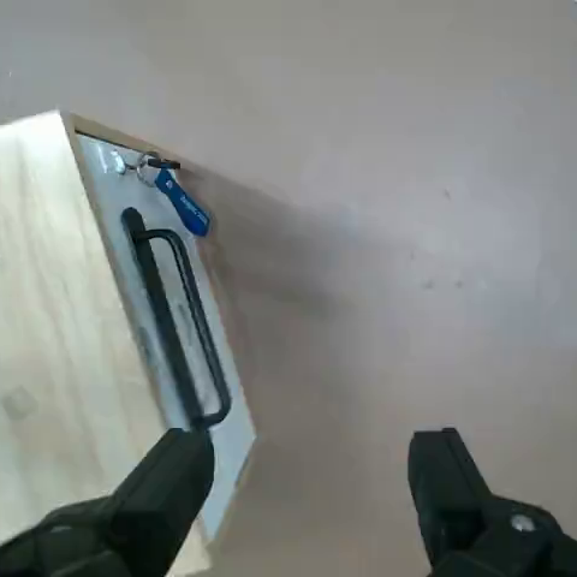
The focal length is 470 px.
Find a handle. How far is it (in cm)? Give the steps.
Position in the image: (137, 231)
Edge pixels: (152, 229), (215, 423)
Apparent size = √((215 − 152)² + (423 − 229)²) = 204 px
Physical size ≈ 16.7 cm
Depth = focal length × physical size / apparent size = 470 × 16.7 / 204 = 38.5 cm
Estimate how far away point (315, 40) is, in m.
0.489
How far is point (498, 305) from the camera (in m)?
0.525
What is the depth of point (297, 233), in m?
0.520
